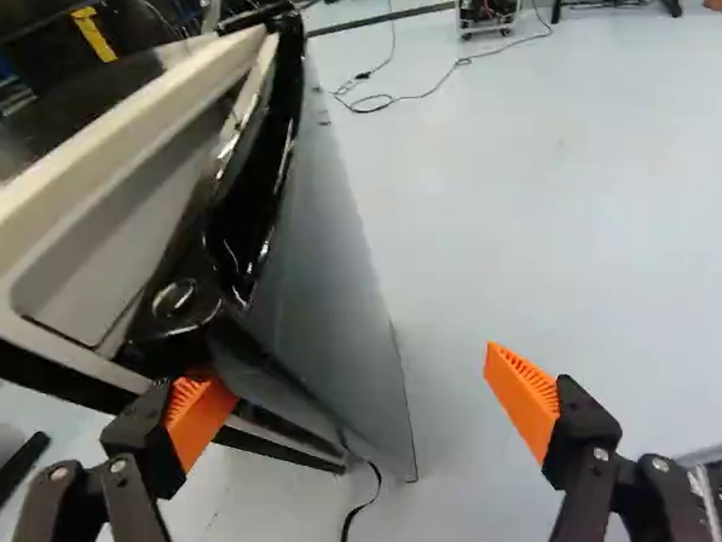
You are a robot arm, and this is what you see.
Prompt: is the point at (560, 4) closer than 1000 mm to the camera
Answer in JSON.
Response: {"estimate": false}

Prompt: How far is the point at (490, 23) from where the picture was taken, in millimeters? Answer in JSON.
Response: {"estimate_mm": 2440}

Prompt: what's the real distance the point at (249, 17) to the point at (560, 4)
Use millimeters. Answer in JSON.
Response: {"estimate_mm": 3346}

